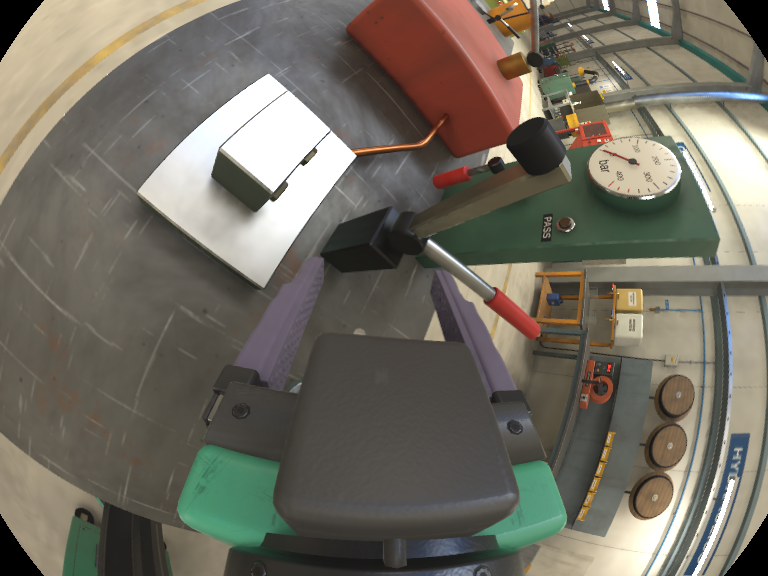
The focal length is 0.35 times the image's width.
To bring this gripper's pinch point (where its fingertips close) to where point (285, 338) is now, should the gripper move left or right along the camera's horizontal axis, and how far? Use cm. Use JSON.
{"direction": "left", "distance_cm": 3.3}

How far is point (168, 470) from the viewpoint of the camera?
0.175m

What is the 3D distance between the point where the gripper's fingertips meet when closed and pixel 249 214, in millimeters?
151

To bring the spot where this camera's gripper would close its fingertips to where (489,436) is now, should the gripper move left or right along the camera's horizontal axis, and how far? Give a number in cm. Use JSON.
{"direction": "right", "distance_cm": 1.8}

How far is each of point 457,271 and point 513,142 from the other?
0.150 m

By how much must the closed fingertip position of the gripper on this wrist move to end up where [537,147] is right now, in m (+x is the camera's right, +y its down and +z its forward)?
(0.077, -0.059, -0.067)

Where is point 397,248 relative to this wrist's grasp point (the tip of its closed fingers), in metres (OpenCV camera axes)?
(0.016, -0.029, 0.078)

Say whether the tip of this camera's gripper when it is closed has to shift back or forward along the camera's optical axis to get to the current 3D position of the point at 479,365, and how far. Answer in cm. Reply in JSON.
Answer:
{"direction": "back", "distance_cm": 7.6}

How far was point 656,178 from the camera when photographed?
0.528ft

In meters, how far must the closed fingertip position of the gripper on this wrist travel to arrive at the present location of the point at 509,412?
0.121

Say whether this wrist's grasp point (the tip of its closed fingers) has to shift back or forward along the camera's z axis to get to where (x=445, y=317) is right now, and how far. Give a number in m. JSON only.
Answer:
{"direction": "back", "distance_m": 0.036}

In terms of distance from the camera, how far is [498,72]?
375mm

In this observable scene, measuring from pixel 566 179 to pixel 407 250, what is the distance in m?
0.153

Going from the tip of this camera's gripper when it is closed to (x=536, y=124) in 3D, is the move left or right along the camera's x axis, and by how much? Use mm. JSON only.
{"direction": "right", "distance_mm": 80}

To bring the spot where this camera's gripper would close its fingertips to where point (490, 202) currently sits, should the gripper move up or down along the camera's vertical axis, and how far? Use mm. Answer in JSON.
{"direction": "up", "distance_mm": 45}

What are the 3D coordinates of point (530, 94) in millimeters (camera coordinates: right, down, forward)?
(3294, -4351, 4297)

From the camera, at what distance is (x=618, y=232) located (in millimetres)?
201

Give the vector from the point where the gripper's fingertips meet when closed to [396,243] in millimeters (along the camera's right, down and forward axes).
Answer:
(15, -32, 71)

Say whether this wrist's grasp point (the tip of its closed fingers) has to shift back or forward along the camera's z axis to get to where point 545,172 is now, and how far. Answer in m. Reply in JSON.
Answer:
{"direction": "back", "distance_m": 0.058}
